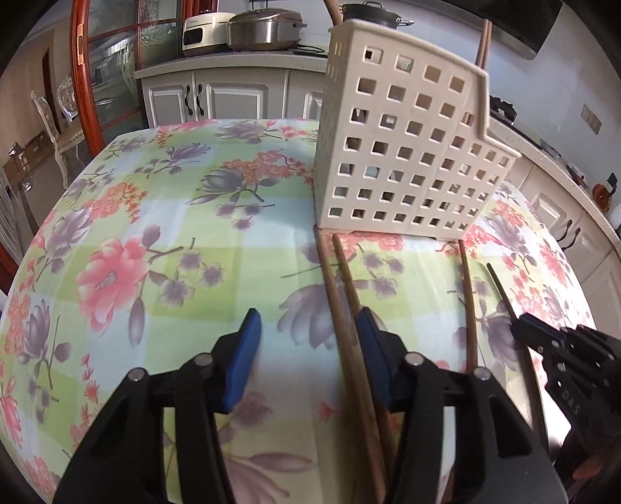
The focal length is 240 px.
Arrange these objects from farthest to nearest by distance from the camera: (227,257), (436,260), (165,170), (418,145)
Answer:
(165,170)
(436,260)
(227,257)
(418,145)

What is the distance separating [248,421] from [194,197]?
188 mm

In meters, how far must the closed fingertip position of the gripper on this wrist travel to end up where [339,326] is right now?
0.021

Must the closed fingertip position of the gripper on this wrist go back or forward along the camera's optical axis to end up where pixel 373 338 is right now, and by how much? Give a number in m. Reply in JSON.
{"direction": "back", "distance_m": 0.036}

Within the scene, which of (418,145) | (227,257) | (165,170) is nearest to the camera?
(418,145)

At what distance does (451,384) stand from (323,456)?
0.076 m

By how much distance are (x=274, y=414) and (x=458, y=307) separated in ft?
0.490

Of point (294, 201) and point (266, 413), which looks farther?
point (294, 201)

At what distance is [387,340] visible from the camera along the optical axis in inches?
3.57

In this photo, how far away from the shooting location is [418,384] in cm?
6.3

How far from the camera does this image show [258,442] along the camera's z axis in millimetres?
92

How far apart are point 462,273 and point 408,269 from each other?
57mm

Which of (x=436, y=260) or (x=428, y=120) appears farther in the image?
(x=436, y=260)

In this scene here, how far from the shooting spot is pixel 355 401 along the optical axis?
0.365 ft

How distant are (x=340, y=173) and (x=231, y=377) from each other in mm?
126

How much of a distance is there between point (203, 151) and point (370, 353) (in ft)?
0.927

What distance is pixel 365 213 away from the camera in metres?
0.169

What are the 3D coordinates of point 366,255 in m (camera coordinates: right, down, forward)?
(0.043, 0.000, 0.178)

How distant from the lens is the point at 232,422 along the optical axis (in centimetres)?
9.7

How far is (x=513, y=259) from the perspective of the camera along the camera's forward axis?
0.203 meters

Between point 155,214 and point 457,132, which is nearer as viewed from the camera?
point 457,132

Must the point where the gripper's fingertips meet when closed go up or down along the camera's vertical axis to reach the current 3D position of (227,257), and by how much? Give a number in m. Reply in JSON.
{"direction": "up", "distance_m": 0.034}

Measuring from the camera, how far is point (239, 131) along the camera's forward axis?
0.297 metres

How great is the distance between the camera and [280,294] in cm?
14.9

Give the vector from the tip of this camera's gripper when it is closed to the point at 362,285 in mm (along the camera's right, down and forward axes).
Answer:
(37, -14, 30)

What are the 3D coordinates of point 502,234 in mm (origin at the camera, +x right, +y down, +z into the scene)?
(245, -27, 230)

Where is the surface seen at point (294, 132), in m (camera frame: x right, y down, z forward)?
(-0.021, -0.176, 0.309)
